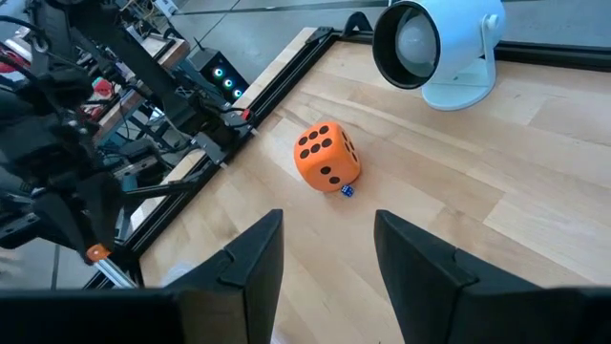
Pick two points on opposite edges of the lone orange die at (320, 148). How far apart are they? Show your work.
Actual size ≈ 10.7 cm
Edges: (309, 127), (341, 187)
Size in pixels = √((341 − 309)² + (187 − 127)²) = 68 px
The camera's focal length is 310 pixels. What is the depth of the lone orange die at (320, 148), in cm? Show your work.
Distance from the camera = focal length × actual size ÷ size in pixels = 310 × 10.7 ÷ 68 = 48.8 cm
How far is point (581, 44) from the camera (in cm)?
39.2
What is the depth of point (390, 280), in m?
0.092
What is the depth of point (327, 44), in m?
0.774
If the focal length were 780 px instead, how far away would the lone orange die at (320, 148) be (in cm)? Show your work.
Distance from the camera = focal length × actual size ÷ size in pixels = 780 × 10.7 ÷ 68 = 122.7 cm
